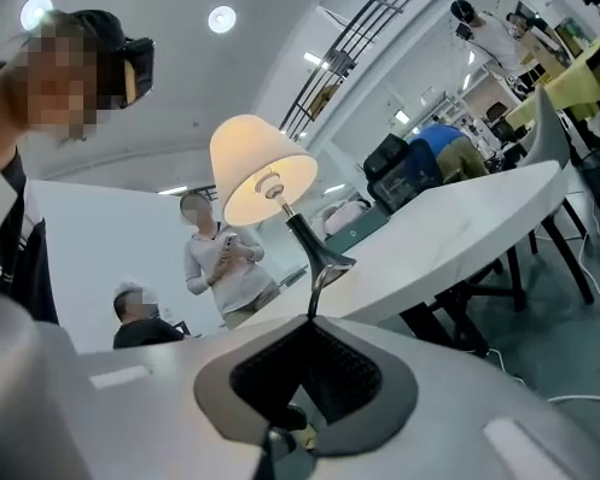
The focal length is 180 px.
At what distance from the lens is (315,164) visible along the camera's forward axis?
335mm

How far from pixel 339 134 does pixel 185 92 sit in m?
3.90

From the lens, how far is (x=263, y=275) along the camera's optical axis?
106.2 cm

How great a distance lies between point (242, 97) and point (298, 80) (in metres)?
1.66

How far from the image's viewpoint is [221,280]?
996 millimetres

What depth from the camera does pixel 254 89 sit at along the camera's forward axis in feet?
12.79

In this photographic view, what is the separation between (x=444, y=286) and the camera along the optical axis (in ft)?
0.29

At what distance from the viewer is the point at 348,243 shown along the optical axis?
623mm

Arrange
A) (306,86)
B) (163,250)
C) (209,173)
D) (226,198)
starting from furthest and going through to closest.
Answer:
(209,173) > (306,86) > (163,250) > (226,198)

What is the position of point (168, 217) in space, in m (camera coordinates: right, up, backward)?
(-1.562, 0.241, -1.924)

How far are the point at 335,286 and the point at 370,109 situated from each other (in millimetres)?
3756

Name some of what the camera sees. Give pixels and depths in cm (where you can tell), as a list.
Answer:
- table (453, 232): 11.3 cm
- cord (312, 298)
- lamp (263, 170)

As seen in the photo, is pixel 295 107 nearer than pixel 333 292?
No

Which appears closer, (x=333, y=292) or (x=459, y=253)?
(x=459, y=253)

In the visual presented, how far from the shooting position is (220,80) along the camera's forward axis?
334.5 cm

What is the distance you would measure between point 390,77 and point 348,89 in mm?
736

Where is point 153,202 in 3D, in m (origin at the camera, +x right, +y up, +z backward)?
(-1.789, 0.431, -1.897)

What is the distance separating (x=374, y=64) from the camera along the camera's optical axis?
1.93 metres
